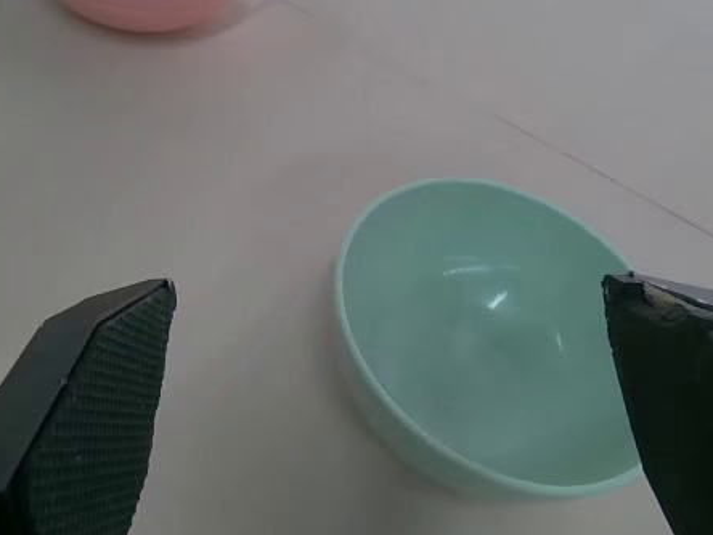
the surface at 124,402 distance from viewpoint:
0.079 meters
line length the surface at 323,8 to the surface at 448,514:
0.354 meters
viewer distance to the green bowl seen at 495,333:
0.280 meters
